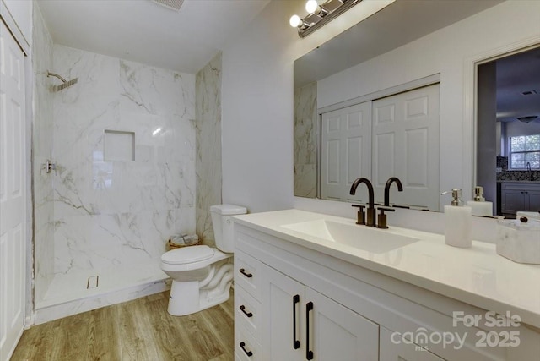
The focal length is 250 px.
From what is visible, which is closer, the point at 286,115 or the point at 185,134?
the point at 286,115

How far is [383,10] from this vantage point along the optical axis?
1.21 m

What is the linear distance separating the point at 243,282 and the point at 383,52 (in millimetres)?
1372

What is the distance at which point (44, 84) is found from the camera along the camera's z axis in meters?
2.16

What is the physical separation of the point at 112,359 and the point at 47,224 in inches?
60.7

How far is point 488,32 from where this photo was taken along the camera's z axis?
0.89 m

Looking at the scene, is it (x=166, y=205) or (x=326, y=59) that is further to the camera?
(x=166, y=205)

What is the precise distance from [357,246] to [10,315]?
2.05 meters

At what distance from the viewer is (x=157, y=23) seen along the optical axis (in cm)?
217

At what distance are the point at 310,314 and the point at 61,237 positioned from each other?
289 cm

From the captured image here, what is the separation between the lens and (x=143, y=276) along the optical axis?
2537mm

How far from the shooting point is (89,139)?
108 inches

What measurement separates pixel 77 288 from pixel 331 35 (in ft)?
9.53

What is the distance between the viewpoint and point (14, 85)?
1527 millimetres

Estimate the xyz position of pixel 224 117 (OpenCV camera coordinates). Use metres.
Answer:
(-0.48, -0.65, 2.62)

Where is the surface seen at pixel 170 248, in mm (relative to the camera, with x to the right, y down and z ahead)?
(-1238, 836, 3092)

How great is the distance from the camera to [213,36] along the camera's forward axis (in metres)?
2.40

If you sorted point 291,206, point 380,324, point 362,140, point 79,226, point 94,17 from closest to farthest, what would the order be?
point 380,324, point 362,140, point 291,206, point 94,17, point 79,226

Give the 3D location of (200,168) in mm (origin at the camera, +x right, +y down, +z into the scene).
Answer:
(-901, -153, 3232)

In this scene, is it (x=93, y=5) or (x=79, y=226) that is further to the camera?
(x=79, y=226)

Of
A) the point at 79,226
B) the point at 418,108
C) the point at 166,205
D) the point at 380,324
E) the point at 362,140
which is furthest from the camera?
the point at 166,205

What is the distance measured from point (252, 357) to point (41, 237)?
81.3 inches

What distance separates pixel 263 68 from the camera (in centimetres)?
201
